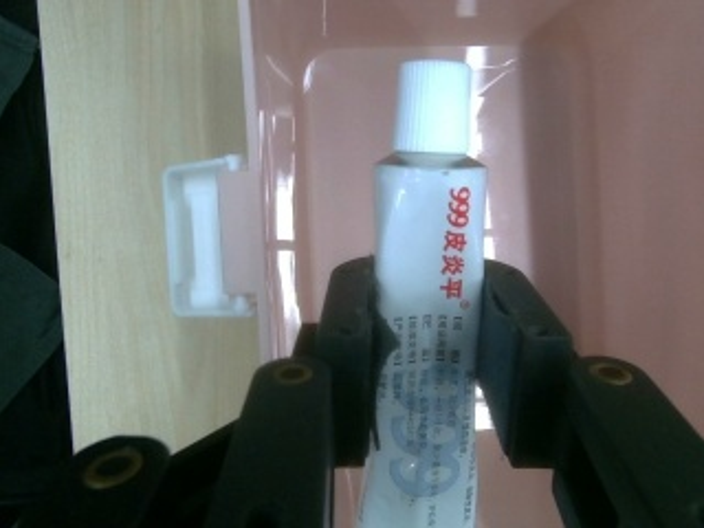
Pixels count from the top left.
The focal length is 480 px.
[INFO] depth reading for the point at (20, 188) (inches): 13.4
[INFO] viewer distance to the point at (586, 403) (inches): 2.5
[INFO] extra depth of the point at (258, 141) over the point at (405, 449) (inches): 1.2
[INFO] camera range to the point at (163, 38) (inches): 9.3
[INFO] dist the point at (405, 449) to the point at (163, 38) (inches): 9.1
